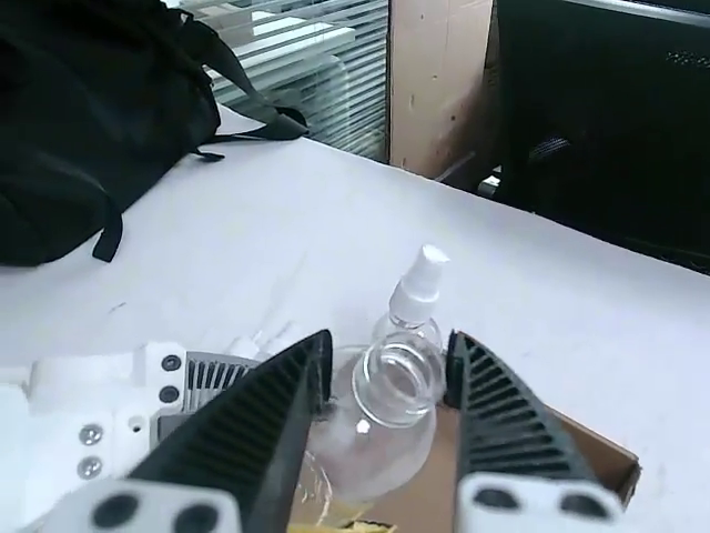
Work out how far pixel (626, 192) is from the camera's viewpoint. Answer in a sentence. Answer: I'd say 55.7 centimeters.
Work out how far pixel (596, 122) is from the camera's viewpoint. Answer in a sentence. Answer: I'd say 52.9 centimeters.
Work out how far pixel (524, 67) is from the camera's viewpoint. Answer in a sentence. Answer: I'd say 54.1 centimeters.
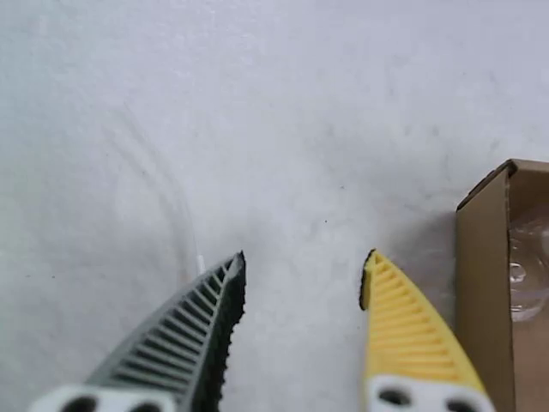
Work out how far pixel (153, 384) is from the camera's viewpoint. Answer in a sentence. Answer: I'd say 7.8 centimeters.
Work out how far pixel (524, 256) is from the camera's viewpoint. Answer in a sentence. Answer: I'd say 18.4 centimeters.
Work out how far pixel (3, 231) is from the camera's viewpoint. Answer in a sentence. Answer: I'd say 20.4 centimeters.
